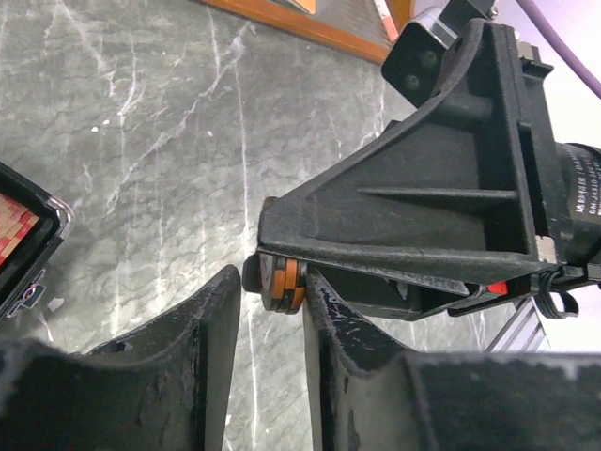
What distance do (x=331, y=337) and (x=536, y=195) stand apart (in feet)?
0.313

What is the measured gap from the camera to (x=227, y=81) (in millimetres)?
369

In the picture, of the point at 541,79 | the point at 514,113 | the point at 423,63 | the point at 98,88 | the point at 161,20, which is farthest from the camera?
the point at 161,20

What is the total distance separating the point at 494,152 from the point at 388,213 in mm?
45

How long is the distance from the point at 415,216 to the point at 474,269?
0.93 inches

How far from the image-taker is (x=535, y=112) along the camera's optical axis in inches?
5.89

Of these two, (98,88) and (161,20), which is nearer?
(98,88)

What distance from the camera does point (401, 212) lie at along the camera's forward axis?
0.130 meters

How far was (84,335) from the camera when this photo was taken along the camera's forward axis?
0.242 meters

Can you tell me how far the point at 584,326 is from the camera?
643mm

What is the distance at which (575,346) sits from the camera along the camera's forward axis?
66.0cm

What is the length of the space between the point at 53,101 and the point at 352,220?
24.2cm

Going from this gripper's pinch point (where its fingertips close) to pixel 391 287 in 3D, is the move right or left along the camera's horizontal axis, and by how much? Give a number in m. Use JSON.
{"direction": "right", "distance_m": 0.050}

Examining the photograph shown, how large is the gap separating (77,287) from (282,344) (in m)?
0.165

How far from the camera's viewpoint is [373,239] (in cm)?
12.5

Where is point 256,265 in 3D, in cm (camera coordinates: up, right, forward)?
(-1.5, -1.7, 15.7)

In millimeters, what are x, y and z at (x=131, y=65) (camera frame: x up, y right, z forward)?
(124, -131, 309)

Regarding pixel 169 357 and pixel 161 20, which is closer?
pixel 169 357

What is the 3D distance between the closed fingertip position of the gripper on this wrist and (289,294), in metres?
0.020

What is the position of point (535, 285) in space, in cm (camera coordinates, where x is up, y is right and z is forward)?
(-2.0, 8.0, 13.9)

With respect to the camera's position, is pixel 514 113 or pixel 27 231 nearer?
pixel 514 113

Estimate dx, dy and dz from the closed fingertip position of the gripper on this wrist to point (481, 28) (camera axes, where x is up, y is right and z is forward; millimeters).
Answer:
(92, 79, 5)

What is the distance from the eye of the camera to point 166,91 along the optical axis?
32.5 cm

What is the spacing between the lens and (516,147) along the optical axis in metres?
0.132

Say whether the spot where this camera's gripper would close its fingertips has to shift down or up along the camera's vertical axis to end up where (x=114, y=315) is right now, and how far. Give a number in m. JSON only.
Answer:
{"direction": "down", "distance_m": 0.040}

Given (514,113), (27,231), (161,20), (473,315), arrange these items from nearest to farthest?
(514,113), (27,231), (161,20), (473,315)

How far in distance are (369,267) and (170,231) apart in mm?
205
